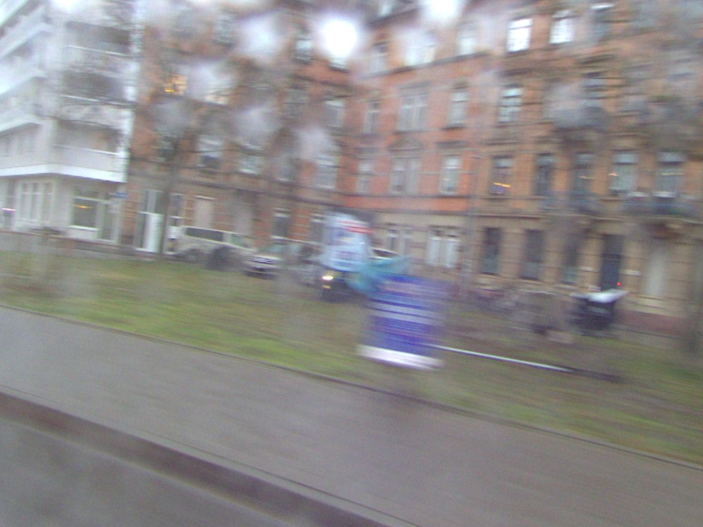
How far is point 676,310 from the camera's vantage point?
24.3m

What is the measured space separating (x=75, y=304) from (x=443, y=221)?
82.8 ft

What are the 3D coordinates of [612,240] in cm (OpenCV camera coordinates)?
(1147, -98, 2695)

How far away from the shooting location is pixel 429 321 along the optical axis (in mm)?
6136

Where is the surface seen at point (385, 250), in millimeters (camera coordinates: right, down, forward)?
(1838, -682, 33081)

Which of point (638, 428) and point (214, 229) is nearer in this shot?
point (638, 428)

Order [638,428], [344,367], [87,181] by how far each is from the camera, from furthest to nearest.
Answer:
[87,181] > [344,367] > [638,428]

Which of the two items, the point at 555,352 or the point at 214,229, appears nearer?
the point at 555,352

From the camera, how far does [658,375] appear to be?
934 centimetres

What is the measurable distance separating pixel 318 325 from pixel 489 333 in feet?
11.8

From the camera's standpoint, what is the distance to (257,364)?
290 inches

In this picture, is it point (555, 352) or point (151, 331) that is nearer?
point (151, 331)

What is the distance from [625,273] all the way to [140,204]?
2704 centimetres

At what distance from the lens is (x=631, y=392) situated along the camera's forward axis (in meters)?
8.14

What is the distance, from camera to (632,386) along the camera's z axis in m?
8.53

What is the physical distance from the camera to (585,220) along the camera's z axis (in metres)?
26.7

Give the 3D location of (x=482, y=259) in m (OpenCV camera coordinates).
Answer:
(6.77, -0.23, 32.00)

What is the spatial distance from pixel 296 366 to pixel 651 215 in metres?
21.2

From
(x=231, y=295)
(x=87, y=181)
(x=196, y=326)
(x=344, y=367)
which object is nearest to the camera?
(x=344, y=367)

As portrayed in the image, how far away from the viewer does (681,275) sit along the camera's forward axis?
2434cm

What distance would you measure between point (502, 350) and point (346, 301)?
6256 millimetres

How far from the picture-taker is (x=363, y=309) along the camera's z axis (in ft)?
49.3

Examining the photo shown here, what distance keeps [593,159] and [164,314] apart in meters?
8.84
